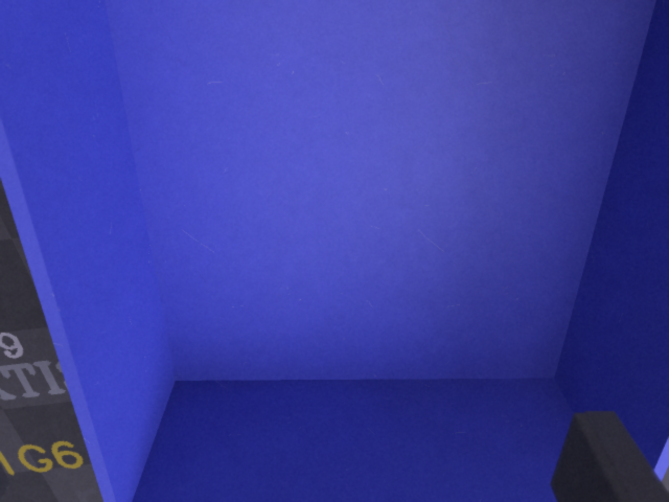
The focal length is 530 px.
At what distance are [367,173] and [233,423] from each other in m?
0.135

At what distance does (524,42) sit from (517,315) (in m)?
0.129

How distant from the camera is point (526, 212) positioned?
0.235m

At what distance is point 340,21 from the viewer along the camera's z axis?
7.73 inches

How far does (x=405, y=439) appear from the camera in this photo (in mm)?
246

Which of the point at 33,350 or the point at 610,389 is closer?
the point at 610,389

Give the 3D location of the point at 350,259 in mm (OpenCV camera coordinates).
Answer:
(8, 4, 246)

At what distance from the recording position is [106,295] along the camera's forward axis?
19.2 centimetres

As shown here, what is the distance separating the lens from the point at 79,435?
0.992ft

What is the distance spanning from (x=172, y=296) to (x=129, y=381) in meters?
0.051

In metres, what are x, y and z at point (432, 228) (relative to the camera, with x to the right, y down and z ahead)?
(0.044, -0.010, 0.238)

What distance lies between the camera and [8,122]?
0.438 feet

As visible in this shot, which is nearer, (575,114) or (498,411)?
(575,114)

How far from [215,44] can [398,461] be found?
7.49 inches

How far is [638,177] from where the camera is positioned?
20.6 centimetres

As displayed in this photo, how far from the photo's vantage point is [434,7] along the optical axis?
195 millimetres

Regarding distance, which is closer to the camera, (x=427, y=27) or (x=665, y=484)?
(x=427, y=27)
